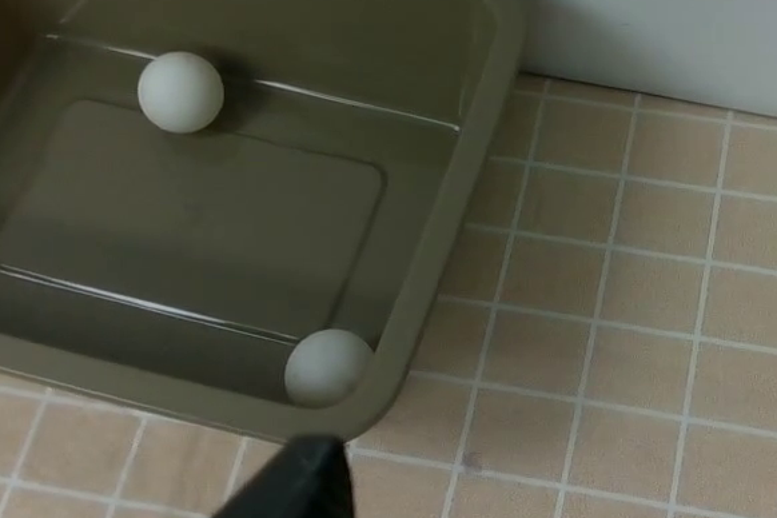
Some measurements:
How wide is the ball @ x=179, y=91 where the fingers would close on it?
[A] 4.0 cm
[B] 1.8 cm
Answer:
[A]
